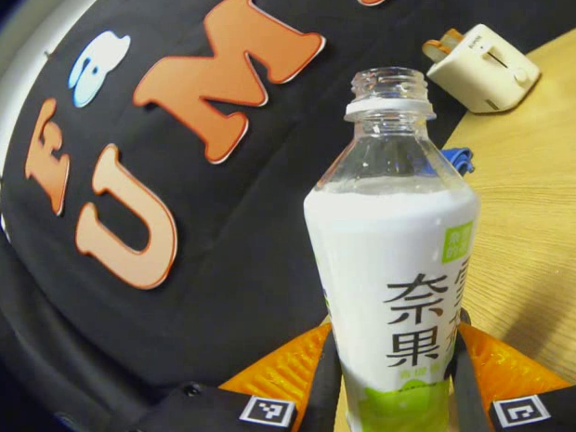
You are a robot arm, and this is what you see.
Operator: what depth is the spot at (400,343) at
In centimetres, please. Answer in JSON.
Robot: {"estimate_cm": 9}
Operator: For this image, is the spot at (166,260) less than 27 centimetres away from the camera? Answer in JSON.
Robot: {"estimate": false}
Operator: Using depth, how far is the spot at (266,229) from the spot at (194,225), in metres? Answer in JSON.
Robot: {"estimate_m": 0.15}
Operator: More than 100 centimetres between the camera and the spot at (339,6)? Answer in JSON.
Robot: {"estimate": false}
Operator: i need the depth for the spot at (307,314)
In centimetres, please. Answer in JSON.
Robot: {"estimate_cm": 59}
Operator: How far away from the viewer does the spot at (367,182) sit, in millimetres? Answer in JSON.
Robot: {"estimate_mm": 82}
